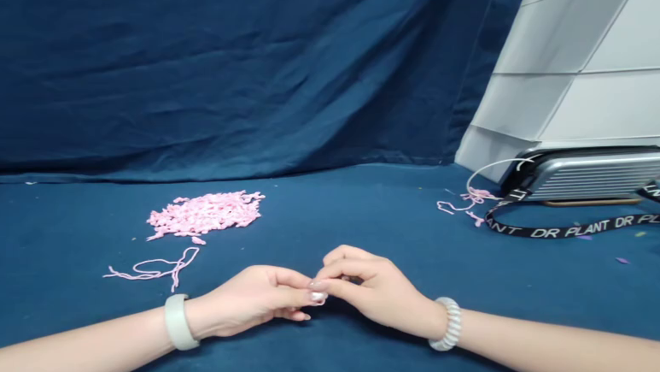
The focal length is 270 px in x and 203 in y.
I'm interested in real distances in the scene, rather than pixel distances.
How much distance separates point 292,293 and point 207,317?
76mm

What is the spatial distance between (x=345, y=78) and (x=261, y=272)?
1.765 feet

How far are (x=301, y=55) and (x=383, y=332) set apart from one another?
0.629m

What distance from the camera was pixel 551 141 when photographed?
559mm

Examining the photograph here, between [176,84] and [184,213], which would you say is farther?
[176,84]

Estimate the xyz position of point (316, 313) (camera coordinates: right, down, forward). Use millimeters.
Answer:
(-13, 178, 261)

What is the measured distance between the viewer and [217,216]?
1.447 feet

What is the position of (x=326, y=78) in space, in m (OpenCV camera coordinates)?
(-0.013, -0.278, 0.602)

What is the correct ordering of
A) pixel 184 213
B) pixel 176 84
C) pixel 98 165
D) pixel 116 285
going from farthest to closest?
pixel 98 165, pixel 176 84, pixel 184 213, pixel 116 285

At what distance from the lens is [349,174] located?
714mm

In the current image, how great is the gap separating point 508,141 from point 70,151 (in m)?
0.983

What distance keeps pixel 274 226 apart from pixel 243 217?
0.063 metres

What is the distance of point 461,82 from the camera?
66.8cm

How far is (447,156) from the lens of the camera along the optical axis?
761 mm

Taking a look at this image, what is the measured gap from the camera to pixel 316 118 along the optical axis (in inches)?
24.94

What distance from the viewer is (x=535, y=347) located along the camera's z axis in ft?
0.683

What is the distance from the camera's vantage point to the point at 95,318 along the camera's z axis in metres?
0.232

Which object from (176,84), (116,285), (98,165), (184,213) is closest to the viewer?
(116,285)

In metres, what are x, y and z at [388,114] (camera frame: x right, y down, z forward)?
(0.124, -0.208, 0.685)

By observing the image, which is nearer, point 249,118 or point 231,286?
point 231,286

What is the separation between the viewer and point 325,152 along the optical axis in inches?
26.86

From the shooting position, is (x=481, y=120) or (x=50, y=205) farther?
(x=481, y=120)

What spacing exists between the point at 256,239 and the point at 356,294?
215mm
